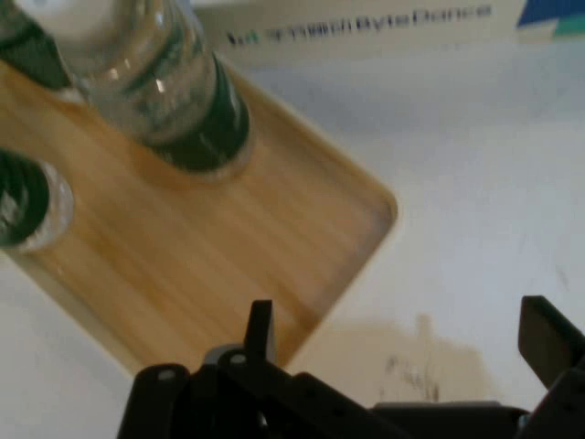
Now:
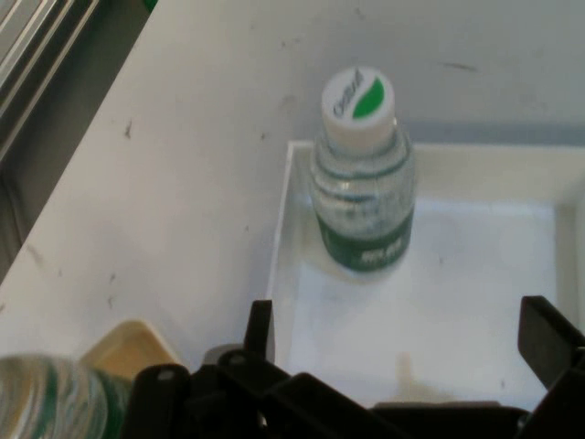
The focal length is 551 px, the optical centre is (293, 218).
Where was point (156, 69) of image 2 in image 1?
out of view
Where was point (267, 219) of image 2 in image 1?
out of view
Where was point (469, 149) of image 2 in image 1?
out of view
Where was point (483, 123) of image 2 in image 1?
out of view
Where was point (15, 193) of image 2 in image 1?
out of view
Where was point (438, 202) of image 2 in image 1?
out of view
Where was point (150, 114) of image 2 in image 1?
out of view
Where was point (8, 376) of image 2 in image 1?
out of view
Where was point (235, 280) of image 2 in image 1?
out of view
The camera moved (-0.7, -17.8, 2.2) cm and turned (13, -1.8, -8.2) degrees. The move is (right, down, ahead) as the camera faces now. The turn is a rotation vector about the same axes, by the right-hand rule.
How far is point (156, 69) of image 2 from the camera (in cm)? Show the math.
In image 1: out of view, so can't triangulate
Depth: about 51.5 cm
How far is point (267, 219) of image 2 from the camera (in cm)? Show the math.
In image 1: out of view, so can't triangulate
Depth: about 43.6 cm
